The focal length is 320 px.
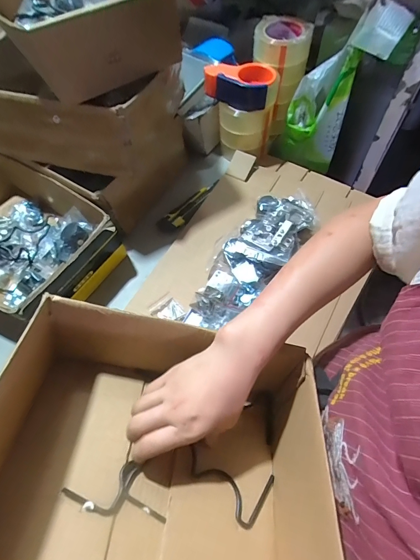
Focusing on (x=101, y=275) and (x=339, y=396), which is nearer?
(x=339, y=396)

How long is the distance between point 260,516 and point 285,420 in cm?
10.8

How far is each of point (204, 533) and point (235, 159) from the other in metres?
0.670

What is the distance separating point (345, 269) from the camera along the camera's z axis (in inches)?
13.68

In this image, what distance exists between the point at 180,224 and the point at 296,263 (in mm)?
356

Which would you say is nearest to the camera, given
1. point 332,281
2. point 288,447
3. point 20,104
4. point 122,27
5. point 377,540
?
point 377,540

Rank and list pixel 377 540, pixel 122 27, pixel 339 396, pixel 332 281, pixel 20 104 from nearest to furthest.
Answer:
pixel 377 540 → pixel 339 396 → pixel 332 281 → pixel 122 27 → pixel 20 104

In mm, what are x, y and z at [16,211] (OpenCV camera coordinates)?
(-406, -144, 675)

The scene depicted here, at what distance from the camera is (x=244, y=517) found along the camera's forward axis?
1.145ft

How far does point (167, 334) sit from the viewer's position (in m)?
0.372

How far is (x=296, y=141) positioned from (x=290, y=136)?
0.027 metres

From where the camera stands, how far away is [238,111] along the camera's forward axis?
674 millimetres

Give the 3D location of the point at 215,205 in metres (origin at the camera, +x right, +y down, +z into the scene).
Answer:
(0.011, -0.158, 0.688)

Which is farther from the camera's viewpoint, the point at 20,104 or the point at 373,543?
the point at 20,104

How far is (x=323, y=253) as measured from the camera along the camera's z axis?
35.6cm

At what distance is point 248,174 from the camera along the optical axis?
2.364ft

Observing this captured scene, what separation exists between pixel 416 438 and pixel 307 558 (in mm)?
230

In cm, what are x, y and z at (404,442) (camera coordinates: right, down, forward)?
(12.5, 10.4, 20.6)

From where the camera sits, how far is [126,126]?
0.487 m

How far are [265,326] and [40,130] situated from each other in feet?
1.643

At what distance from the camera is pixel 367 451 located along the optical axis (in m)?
0.234

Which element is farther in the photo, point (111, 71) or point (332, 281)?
point (111, 71)

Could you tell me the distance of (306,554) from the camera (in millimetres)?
333
